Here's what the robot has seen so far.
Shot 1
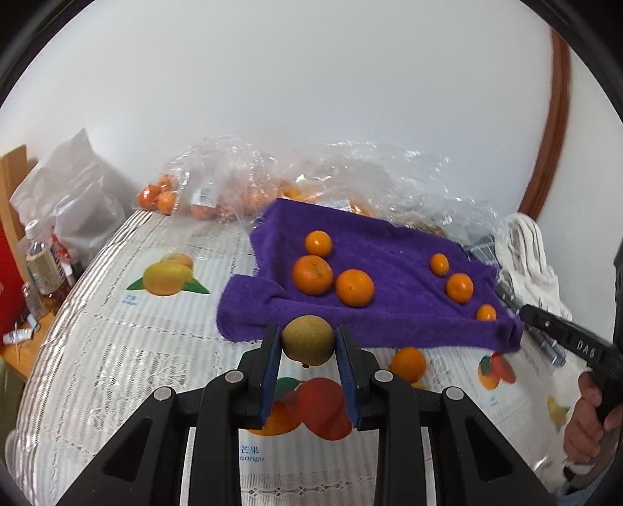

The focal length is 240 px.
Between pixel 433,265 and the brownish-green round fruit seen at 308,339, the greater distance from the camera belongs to pixel 433,265.
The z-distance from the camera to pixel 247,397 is 7.0 centimeters.
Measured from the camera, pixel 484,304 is 28.5 centimeters away.
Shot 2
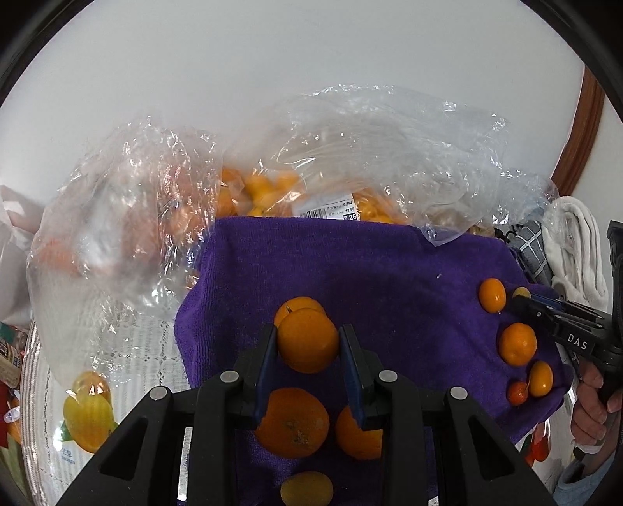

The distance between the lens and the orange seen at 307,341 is 10.2 centimeters.
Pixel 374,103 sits 19.4 centimeters from the camera.
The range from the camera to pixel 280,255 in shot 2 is 18.4 centimeters.
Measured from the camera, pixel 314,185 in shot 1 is 35.5 centimeters away.
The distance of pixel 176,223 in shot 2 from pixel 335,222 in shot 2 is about 12.8 centimeters.
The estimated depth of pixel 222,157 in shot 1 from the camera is 30.5 centimeters.
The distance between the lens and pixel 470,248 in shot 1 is 40.3 centimeters.
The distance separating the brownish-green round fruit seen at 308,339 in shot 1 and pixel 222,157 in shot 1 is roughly 30.4 centimeters.
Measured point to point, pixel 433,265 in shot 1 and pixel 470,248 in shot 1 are 15.3 centimeters apart.
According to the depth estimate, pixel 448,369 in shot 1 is 20.3 centimeters from the camera.
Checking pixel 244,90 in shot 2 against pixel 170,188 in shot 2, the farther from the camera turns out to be pixel 244,90 in shot 2.
